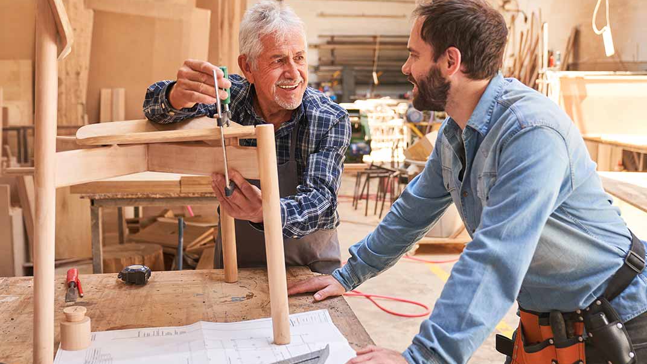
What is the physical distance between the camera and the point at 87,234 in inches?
216

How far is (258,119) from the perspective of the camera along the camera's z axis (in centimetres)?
230

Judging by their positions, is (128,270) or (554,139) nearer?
(554,139)

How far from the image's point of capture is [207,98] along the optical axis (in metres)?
1.70

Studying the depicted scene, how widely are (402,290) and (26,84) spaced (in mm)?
3951

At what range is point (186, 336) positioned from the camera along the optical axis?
1587mm

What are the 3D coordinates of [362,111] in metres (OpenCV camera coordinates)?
(0.68, -1.23, 11.24)

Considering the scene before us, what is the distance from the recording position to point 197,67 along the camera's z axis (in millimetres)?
1676

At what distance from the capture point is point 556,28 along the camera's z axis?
35.2 ft

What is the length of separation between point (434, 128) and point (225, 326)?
7.66 meters

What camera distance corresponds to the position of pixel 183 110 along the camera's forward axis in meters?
1.99

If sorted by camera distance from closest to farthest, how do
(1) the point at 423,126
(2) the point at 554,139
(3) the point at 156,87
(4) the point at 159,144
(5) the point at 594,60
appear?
(2) the point at 554,139, (4) the point at 159,144, (3) the point at 156,87, (5) the point at 594,60, (1) the point at 423,126

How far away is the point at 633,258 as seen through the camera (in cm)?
163

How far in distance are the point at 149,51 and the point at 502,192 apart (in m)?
5.09

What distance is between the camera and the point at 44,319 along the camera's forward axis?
1370 mm

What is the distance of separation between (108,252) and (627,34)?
7608mm

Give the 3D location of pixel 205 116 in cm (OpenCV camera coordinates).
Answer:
(-33, -18, 181)

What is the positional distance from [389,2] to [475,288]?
15.5 metres

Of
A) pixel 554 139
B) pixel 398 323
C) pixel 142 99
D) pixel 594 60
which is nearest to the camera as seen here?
pixel 554 139

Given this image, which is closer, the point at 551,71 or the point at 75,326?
the point at 75,326

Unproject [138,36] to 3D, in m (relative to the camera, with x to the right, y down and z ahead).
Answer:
(-1.68, -1.32, 5.83)

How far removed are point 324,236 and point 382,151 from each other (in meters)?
8.57
